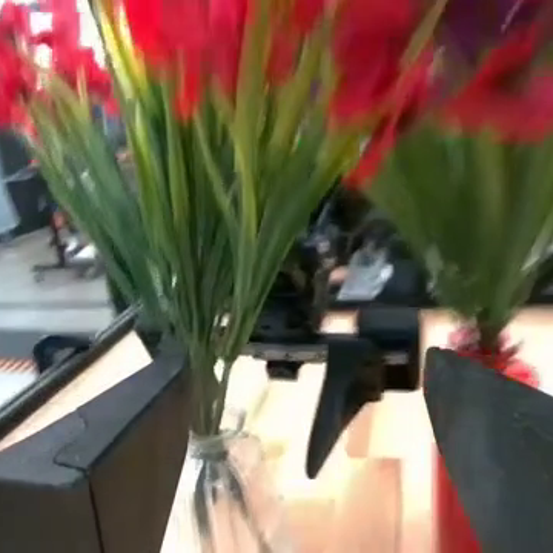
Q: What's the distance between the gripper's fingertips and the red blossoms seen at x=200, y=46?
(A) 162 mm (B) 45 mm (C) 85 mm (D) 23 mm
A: (C) 85 mm
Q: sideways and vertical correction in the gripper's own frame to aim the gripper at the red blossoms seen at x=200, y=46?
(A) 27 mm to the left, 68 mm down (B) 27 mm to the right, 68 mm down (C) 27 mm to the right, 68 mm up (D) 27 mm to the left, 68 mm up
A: (D) 27 mm to the left, 68 mm up
